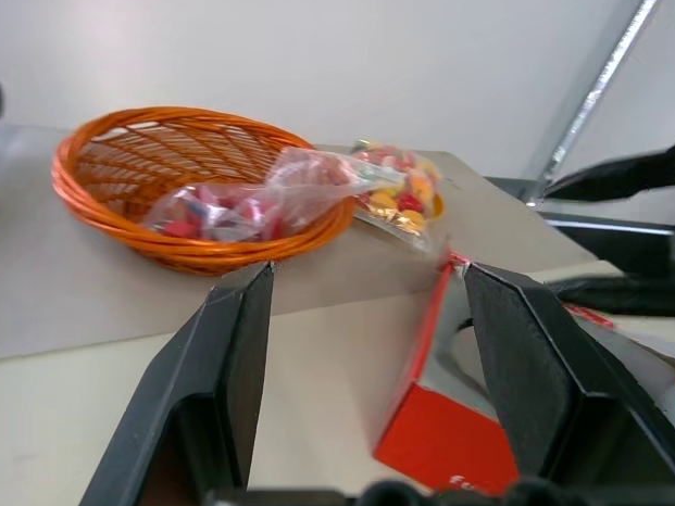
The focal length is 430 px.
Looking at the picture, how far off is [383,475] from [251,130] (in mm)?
395

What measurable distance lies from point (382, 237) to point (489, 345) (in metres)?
0.44

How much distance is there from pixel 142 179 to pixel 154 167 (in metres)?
0.03

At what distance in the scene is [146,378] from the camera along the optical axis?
6.5 cm

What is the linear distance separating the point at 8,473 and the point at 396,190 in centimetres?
43.2

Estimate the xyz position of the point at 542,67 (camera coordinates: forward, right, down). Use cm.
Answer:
(83.6, 40.1, -36.3)

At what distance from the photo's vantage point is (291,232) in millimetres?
395

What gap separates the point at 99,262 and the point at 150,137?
6.55 inches

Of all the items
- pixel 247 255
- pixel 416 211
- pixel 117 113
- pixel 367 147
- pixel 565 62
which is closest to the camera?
pixel 247 255

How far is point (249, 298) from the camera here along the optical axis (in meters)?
0.08

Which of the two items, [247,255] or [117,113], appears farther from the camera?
[117,113]

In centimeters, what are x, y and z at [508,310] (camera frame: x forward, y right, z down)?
(8.0, 3.2, 1.1)

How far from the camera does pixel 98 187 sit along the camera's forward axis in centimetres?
38.7

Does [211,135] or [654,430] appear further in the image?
[211,135]

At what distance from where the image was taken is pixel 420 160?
62.3 centimetres

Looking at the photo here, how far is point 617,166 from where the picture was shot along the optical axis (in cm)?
24.2

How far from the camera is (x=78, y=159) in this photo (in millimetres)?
374

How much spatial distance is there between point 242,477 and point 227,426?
0.01 m

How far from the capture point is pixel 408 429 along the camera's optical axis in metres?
0.26

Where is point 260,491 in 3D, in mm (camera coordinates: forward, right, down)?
(51, -9, 29)

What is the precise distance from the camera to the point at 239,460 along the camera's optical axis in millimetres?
69

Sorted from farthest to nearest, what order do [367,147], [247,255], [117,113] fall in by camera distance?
[367,147]
[117,113]
[247,255]

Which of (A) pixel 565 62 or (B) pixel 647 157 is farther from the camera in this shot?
(A) pixel 565 62
